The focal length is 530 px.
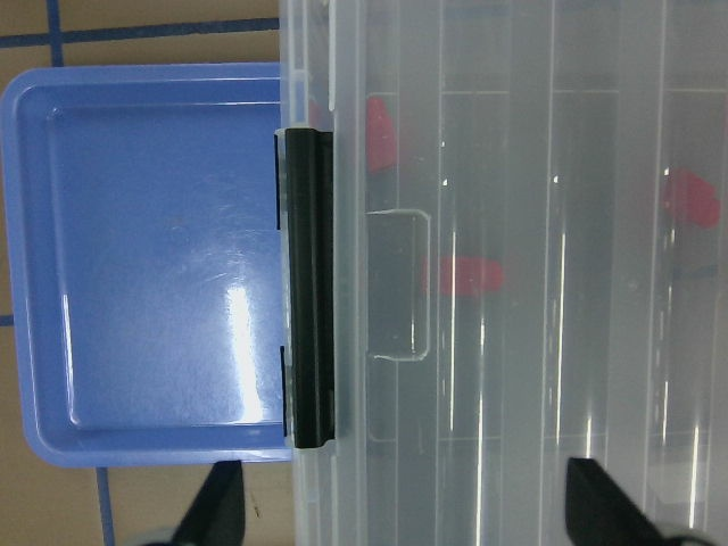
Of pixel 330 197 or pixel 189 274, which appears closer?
pixel 330 197

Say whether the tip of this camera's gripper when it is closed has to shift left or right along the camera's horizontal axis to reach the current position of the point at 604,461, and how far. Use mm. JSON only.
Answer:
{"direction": "right", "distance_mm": 136}

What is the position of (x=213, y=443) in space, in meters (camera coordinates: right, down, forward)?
(-0.135, 0.148, 0.456)

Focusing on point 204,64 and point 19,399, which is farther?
point 19,399

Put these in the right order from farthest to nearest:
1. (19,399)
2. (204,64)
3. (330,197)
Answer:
(19,399), (204,64), (330,197)

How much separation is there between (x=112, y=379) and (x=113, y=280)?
0.088 meters

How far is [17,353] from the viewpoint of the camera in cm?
43.6

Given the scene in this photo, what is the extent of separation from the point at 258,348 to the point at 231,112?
206mm

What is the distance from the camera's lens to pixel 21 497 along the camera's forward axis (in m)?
0.473

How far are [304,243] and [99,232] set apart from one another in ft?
0.846

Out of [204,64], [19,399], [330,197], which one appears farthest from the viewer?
[19,399]

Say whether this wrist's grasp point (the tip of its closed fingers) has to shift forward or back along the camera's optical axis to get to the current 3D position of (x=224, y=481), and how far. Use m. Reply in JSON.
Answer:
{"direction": "back", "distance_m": 0.031}

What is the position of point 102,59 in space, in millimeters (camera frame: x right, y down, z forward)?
(-226, -181, 445)

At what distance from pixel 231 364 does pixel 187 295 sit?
72 millimetres

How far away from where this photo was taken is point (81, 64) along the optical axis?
44.5 cm

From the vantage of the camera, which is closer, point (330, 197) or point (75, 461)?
point (330, 197)

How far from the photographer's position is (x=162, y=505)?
0.476 meters

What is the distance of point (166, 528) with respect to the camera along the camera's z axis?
47.7 centimetres

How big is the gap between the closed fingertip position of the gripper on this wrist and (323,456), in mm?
153

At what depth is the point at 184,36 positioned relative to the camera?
0.444m

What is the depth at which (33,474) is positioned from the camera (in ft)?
1.546

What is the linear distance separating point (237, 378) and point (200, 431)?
0.057m

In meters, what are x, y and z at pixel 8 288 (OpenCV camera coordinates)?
(-0.313, 0.014, 0.456)

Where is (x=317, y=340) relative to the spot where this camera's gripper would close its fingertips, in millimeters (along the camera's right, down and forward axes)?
(-40, -20, 133)

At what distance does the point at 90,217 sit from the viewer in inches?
17.82

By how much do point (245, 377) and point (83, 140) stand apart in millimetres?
246

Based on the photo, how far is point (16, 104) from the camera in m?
0.422
